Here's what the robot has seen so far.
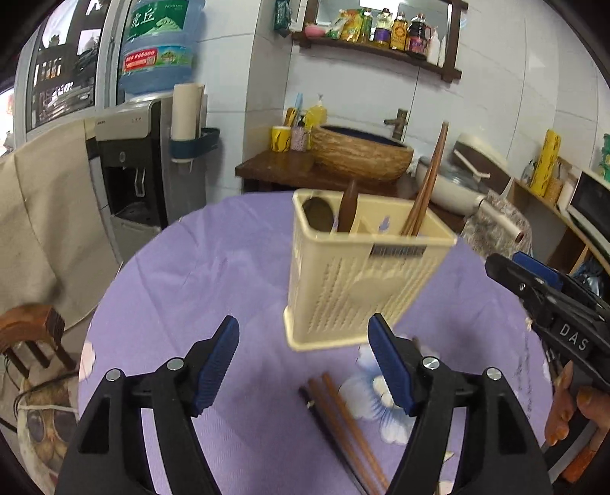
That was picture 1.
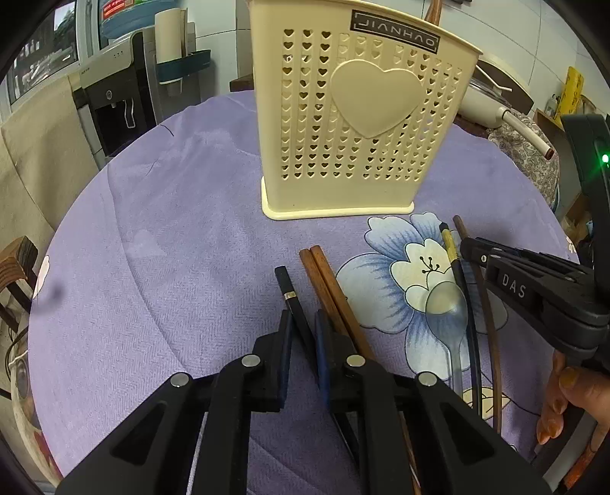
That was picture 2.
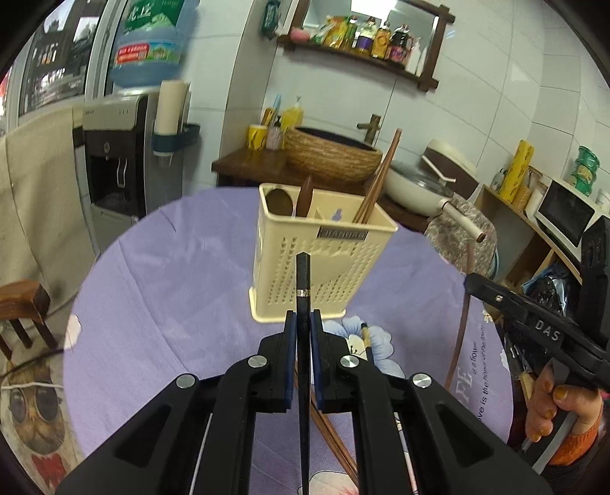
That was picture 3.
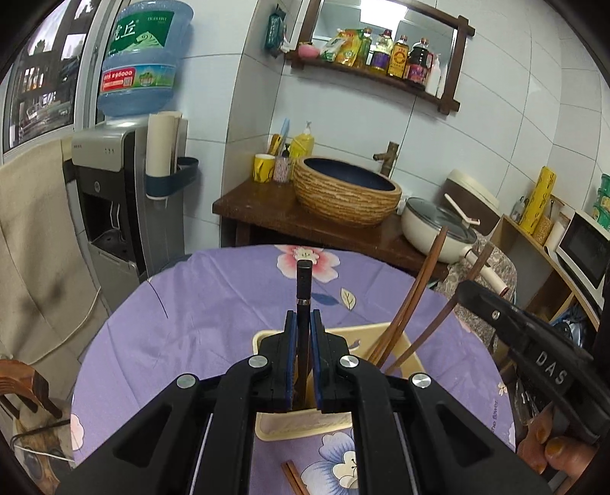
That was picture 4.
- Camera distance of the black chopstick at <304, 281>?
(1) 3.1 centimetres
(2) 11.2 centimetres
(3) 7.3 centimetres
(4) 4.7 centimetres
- (2) 11.2 centimetres
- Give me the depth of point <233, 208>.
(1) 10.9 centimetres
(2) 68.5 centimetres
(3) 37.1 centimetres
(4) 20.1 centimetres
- (2) 68.5 centimetres
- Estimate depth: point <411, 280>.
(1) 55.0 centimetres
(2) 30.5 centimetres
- (1) 55.0 centimetres
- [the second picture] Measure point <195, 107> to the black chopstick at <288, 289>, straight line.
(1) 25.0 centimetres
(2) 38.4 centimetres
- (2) 38.4 centimetres
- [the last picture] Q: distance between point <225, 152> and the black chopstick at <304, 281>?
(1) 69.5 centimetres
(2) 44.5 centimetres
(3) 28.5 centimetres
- (1) 69.5 centimetres
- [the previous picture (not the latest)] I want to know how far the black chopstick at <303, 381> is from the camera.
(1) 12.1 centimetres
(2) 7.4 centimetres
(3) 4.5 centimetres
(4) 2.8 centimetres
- (1) 12.1 centimetres
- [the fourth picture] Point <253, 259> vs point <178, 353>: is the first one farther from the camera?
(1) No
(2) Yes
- (2) Yes
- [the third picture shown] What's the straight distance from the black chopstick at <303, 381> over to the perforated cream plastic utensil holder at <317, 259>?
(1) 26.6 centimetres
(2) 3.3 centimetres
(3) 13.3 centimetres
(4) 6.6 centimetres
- (3) 13.3 centimetres
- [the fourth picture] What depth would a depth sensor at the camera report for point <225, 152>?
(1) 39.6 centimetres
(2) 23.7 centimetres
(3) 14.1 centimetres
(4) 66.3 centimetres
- (4) 66.3 centimetres
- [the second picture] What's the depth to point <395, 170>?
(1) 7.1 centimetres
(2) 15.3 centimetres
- (2) 15.3 centimetres
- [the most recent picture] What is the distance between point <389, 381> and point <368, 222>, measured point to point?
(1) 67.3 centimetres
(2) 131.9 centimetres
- (1) 67.3 centimetres
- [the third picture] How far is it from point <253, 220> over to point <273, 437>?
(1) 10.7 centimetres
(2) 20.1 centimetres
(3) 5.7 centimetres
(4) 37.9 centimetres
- (4) 37.9 centimetres
